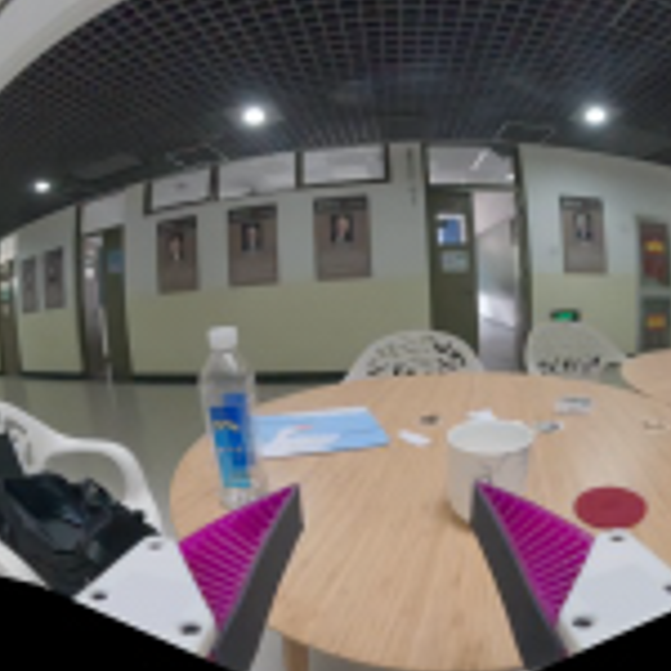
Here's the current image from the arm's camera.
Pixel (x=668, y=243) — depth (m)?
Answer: 3.87 m
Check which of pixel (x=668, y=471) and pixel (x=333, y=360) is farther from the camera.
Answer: pixel (x=333, y=360)
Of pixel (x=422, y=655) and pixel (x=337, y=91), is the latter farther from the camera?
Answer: yes
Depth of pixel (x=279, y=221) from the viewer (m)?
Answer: 4.43 m
